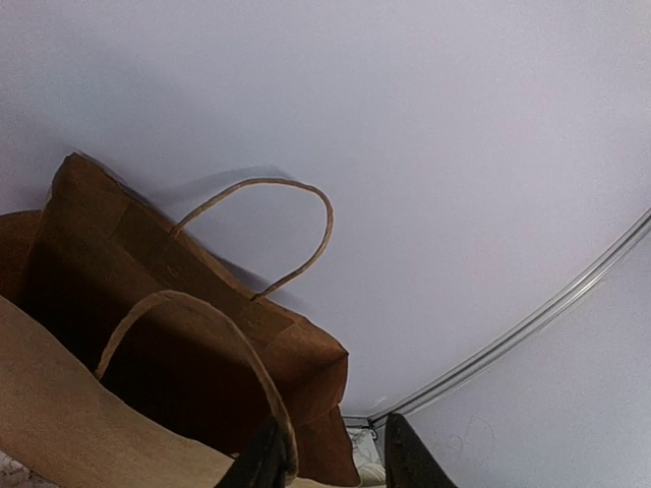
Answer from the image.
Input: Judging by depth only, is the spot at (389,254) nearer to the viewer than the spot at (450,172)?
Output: no
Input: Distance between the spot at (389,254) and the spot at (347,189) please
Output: It comes to 106 mm.
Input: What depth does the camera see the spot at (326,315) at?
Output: It's about 410 mm away.
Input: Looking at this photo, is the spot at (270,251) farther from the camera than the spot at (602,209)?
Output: no
